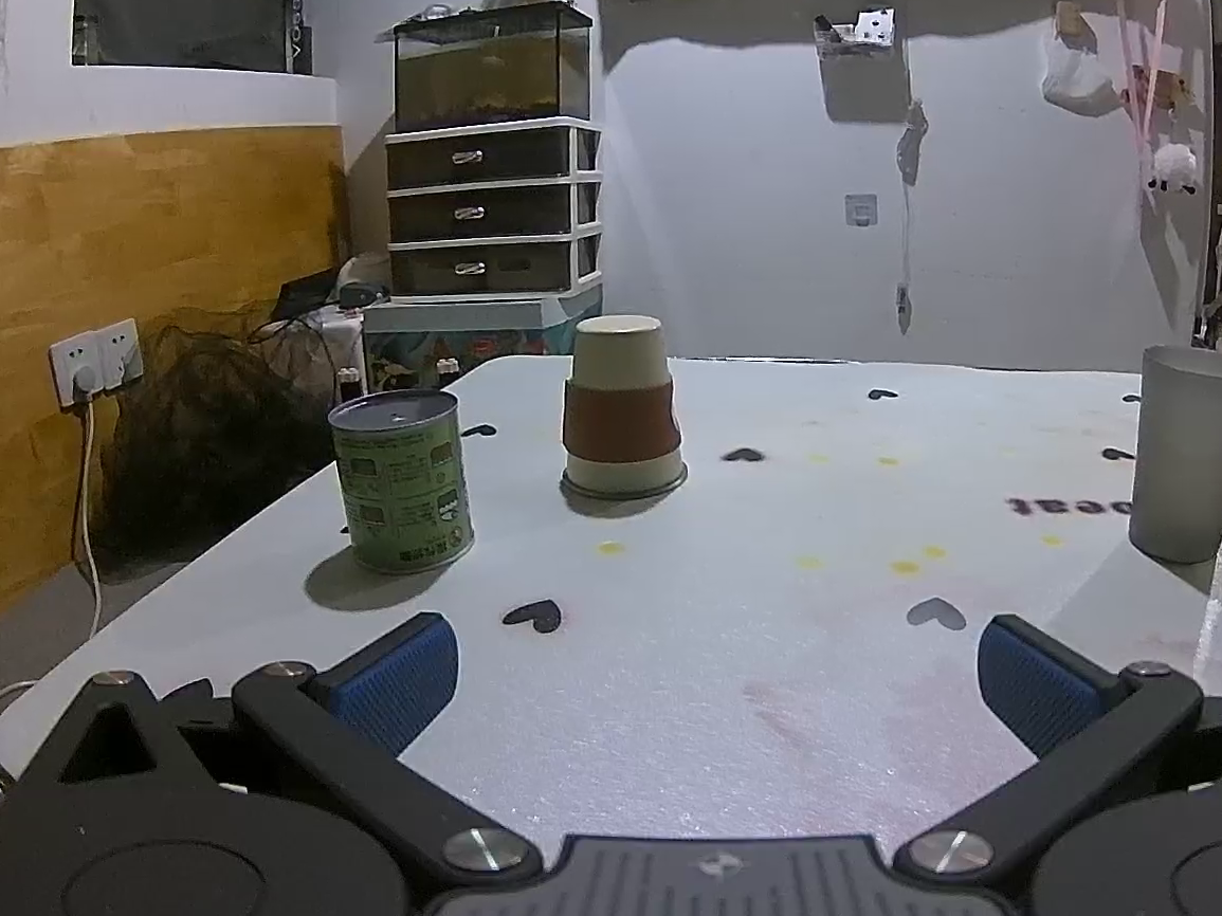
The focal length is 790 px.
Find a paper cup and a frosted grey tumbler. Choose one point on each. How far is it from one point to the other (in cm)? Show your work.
Paper cup: pixel (622, 440), depth: about 48.4 cm
Frosted grey tumbler: pixel (1198, 411), depth: about 35.8 cm
Difference across the image: about 31.1 cm
Depth difference = 48.4 - 35.8 = 12.6 cm
Straight-line distance = sqrt(difference across the image^2 + depth difference^2) = sqrt(31.1^2 + 12.6^2) = 33.6 cm
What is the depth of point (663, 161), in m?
1.333
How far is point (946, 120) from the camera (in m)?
1.233
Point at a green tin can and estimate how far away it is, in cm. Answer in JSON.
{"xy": [399, 440], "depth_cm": 37.5}
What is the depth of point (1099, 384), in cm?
71.8
